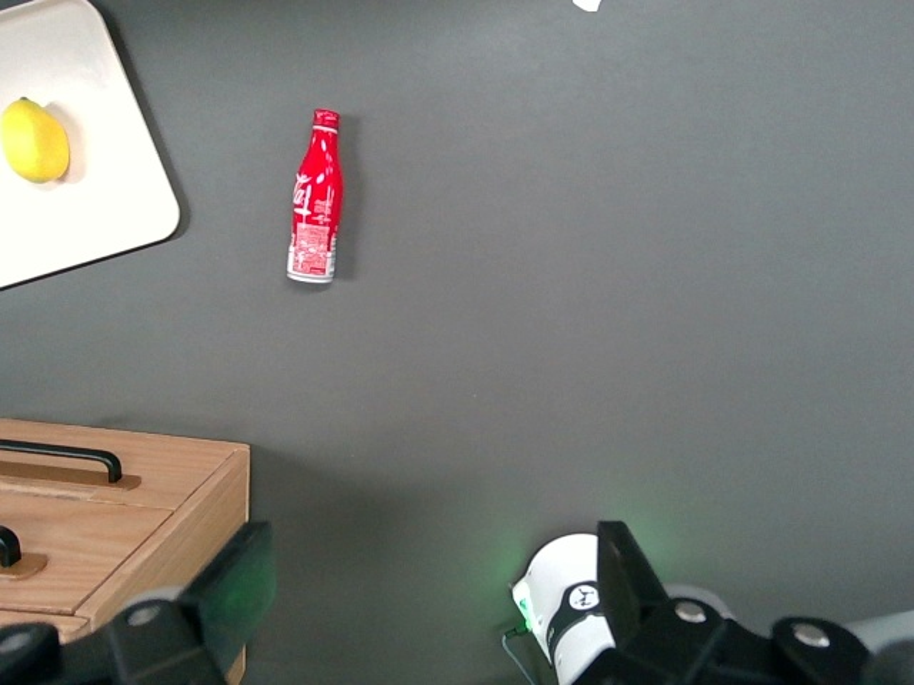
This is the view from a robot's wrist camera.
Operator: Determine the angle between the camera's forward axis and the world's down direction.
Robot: about 13 deg
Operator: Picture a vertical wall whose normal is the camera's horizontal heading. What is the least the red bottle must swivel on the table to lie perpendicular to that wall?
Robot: about 14 deg
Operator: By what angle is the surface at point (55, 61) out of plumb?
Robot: about 89 deg
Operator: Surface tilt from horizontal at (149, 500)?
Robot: about 87 deg
